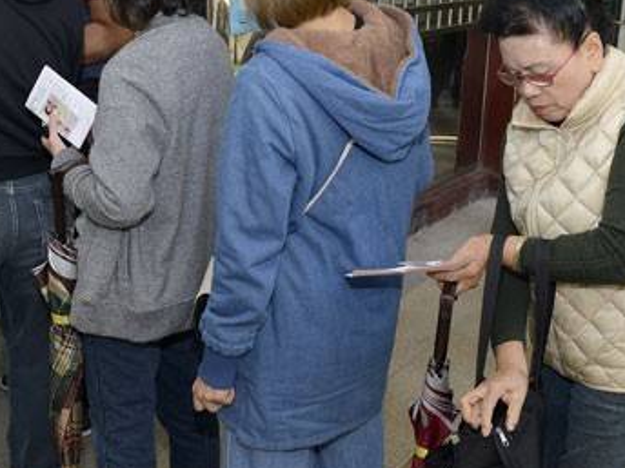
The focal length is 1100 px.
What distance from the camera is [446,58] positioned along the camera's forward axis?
5.33 meters

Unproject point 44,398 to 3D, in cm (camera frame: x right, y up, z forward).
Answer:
(-63, -39, 261)

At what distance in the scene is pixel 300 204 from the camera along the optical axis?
1828 millimetres

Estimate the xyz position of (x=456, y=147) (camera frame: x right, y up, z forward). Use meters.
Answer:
(0.72, 0.44, 5.56)

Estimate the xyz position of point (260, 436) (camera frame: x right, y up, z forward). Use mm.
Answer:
(-92, -353, 1951)

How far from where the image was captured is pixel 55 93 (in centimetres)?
224

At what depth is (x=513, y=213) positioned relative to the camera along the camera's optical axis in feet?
6.55

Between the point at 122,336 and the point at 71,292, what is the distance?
0.22 m

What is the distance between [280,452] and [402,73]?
70cm

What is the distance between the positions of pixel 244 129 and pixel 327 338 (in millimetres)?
405

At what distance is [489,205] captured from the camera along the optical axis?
591 cm

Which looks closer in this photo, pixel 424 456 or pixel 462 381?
pixel 424 456

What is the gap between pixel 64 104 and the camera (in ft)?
7.30

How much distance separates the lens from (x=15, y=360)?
2.57 meters

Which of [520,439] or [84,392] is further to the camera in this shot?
[84,392]

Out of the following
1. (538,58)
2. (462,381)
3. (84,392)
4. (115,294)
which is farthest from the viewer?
(462,381)

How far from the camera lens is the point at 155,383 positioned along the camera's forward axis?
2342 millimetres

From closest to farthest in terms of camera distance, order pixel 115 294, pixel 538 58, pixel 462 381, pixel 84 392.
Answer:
pixel 538 58, pixel 115 294, pixel 84 392, pixel 462 381

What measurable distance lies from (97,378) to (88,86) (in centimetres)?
101

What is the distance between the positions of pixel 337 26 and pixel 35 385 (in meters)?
1.23

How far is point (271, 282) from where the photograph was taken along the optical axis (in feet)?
5.95

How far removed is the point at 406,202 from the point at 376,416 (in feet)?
1.43
